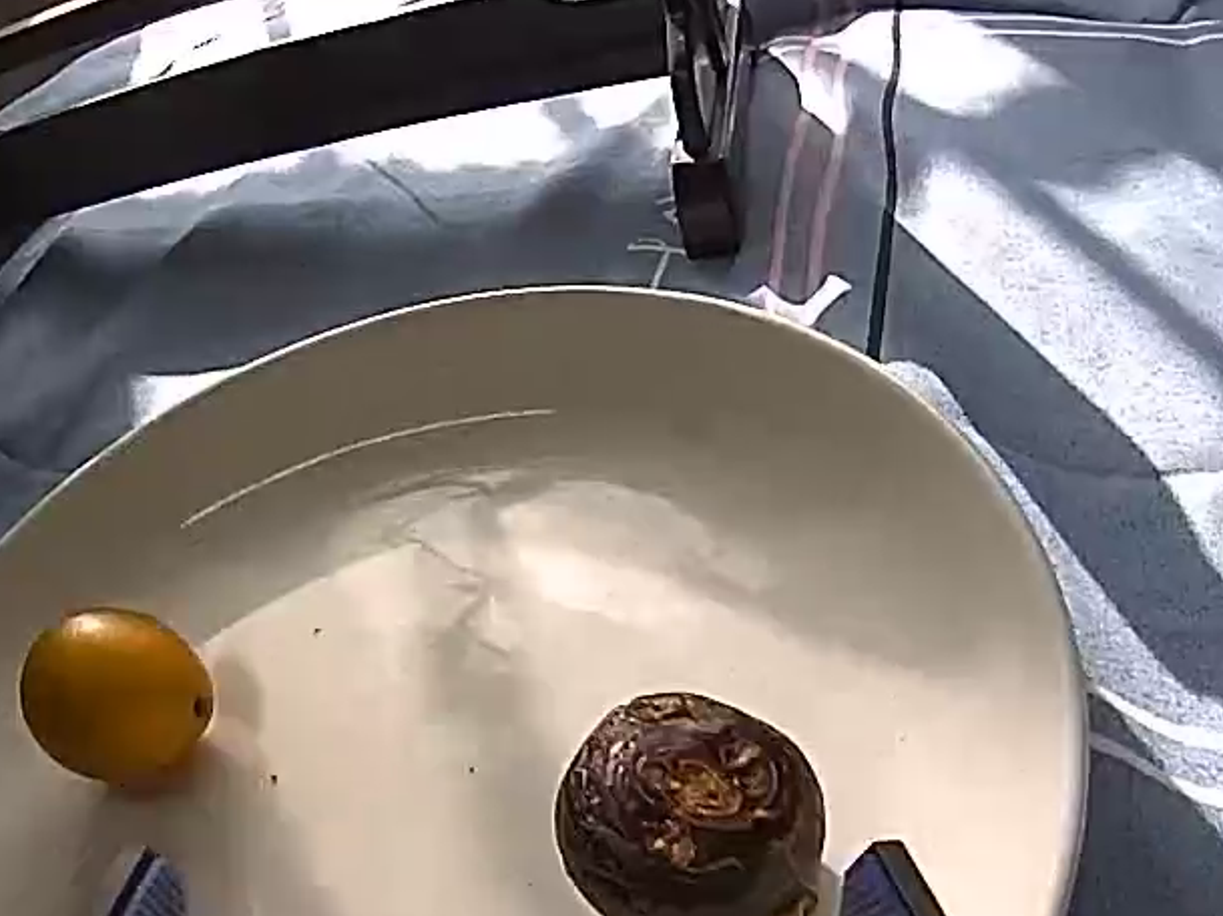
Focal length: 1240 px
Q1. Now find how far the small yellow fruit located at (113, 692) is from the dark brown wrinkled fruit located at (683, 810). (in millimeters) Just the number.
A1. 126

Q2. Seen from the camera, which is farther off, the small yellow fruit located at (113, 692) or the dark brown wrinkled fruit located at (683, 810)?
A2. small yellow fruit

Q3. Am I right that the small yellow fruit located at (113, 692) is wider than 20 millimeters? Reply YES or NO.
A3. YES

